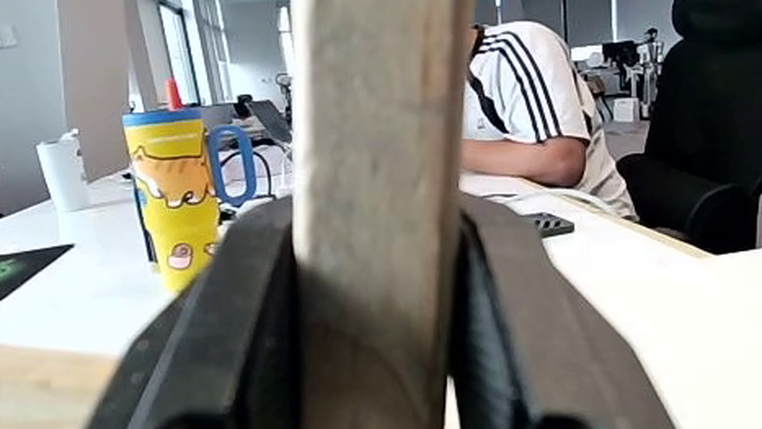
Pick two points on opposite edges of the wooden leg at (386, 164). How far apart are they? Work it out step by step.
Actual span ≈ 2.1 cm
Edge pixels: (297, 164), (457, 164)
Span in the image = 457 − 297 = 160 px
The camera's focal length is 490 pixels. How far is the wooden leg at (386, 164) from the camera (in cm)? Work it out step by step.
Depth = focal length × actual span / span in the image = 490 × 2.1 / 160 = 6.4 cm
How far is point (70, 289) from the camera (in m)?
0.635
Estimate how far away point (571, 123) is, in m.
0.945
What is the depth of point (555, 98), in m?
0.960
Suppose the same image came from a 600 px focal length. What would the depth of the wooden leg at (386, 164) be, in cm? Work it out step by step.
Depth = focal length × actual span / span in the image = 600 × 2.1 / 160 = 7.9 cm
